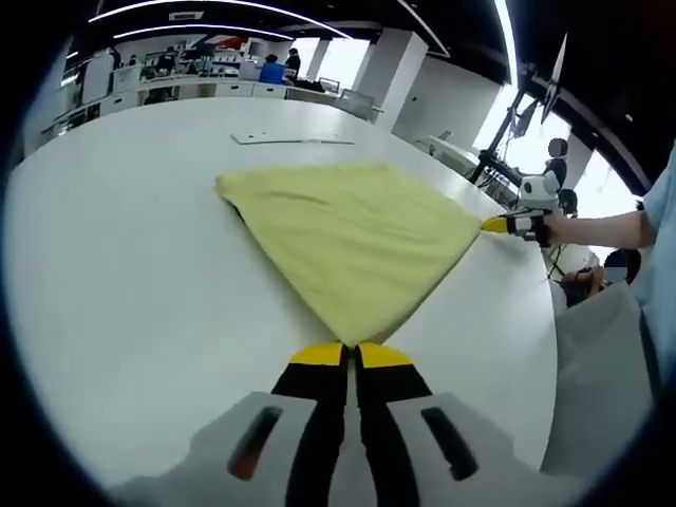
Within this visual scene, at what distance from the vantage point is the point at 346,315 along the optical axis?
0.140 m

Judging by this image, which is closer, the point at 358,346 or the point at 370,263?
the point at 358,346

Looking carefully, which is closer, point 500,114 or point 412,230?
point 412,230

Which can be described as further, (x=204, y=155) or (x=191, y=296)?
(x=204, y=155)

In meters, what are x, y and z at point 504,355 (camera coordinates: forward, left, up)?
(0.163, -0.156, -0.107)

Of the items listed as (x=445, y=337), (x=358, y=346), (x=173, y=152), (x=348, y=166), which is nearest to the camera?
(x=358, y=346)

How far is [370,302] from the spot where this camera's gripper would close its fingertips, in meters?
0.039

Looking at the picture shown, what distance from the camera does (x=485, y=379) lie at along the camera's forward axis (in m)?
0.138

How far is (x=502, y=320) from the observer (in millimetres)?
202

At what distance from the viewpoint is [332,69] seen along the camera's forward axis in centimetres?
447.0

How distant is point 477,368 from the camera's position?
14.5cm

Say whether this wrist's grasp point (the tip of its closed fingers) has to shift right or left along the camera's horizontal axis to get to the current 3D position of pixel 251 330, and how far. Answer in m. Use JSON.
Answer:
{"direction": "left", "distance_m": 0.055}

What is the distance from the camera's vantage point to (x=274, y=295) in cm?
14.2

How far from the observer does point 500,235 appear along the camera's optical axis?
41.3cm

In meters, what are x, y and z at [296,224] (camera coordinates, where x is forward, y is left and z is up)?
(0.193, 0.046, 0.021)

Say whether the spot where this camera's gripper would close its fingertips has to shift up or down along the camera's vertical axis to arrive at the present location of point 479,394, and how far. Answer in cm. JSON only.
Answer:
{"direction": "down", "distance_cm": 6.6}

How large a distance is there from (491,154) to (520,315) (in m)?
0.916

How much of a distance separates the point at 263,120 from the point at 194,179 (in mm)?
332

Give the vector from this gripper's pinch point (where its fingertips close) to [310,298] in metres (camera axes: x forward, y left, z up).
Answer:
(0.019, 0.023, 0.017)

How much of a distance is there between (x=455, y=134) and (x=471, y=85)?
134.6cm

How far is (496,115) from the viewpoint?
10.877 ft

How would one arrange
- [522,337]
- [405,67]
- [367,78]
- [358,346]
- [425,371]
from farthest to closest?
[367,78] > [405,67] > [522,337] > [425,371] > [358,346]

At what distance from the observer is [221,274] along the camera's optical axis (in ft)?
0.450

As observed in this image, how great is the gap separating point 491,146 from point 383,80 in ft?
12.422

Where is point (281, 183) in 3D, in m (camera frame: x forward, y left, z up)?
(0.237, 0.075, 0.073)

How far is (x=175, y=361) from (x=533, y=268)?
1.887ft
